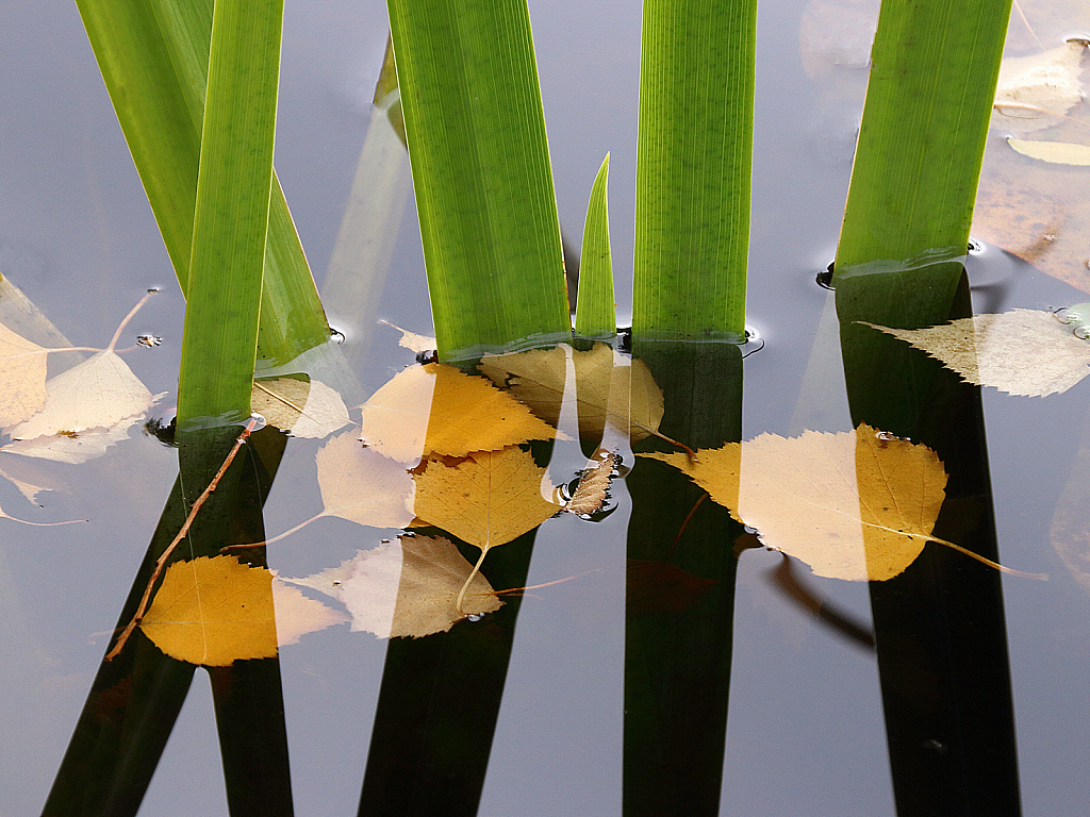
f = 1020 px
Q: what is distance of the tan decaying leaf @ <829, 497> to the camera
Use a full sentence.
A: In this image, the depth of the tan decaying leaf @ <829, 497> is roughly 165 mm.
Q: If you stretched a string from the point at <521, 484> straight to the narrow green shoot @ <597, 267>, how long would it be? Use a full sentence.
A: The actual distance between the point at <521, 484> and the narrow green shoot @ <597, 267> is close to 42 mm.
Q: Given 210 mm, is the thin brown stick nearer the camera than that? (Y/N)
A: Y
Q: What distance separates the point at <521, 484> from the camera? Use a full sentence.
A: From where the picture was taken, the point at <521, 484> is about 169 mm away.
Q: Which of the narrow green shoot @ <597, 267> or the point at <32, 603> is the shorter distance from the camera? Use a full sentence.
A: The narrow green shoot @ <597, 267> and the point at <32, 603> differ in depth, and the closer of them is the point at <32, 603>.
